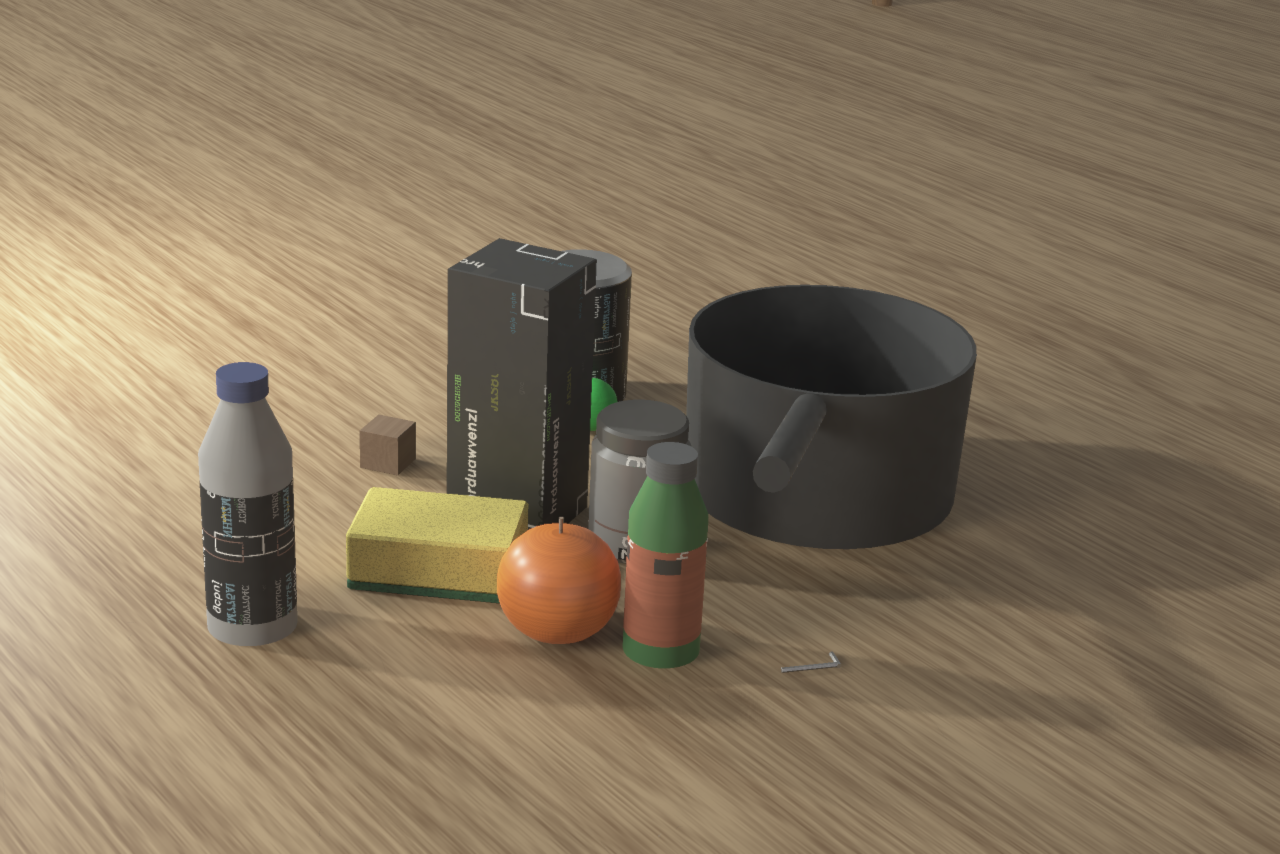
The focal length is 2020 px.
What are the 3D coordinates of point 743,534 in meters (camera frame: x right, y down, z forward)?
(0.071, 0.073, 1.382)

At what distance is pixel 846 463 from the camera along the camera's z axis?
4.395ft

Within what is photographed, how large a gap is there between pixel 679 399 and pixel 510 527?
32.1 cm

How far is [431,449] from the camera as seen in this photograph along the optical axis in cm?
147.9

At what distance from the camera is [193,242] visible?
184.3 cm

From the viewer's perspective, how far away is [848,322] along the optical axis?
1.504m

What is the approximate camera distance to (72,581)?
1.284m

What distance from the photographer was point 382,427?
144.0 centimetres

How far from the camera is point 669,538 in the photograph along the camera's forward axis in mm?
1184

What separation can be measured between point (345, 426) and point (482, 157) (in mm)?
665

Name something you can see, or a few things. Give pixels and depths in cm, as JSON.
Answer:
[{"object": "box", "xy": [521, 377], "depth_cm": 130.7}, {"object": "hex key", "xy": [814, 666], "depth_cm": 122.8}]

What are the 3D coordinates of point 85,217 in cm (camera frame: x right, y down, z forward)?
(-51.8, -19.6, 189.0)

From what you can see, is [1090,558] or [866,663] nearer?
[866,663]

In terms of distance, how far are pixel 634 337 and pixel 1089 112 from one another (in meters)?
0.910

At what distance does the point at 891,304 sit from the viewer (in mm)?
1485

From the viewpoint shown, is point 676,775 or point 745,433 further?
point 745,433

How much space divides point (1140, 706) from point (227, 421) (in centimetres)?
56.6

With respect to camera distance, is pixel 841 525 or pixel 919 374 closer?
pixel 841 525
